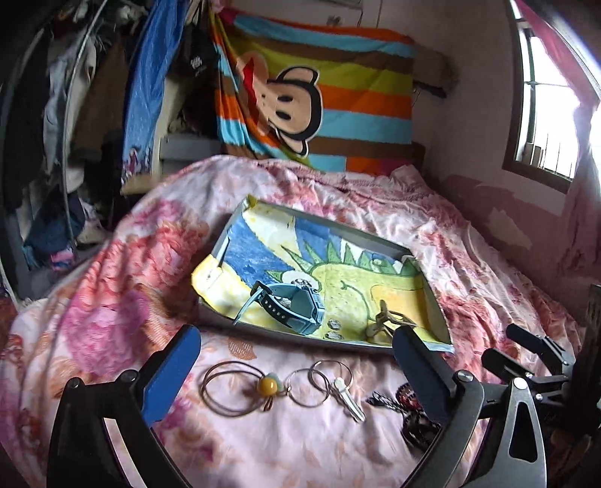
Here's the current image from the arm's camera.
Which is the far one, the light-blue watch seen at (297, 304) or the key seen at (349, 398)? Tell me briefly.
I think the light-blue watch.
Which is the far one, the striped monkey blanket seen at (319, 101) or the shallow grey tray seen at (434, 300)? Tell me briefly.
I think the striped monkey blanket.
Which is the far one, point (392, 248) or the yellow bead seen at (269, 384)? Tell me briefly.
I think point (392, 248).
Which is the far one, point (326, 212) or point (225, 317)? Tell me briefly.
I think point (326, 212).
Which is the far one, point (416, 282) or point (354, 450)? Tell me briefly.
I think point (416, 282).
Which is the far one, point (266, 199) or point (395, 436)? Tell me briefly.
I think point (266, 199).
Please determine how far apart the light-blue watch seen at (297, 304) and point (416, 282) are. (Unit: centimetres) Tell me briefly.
approx 26.1 centimeters
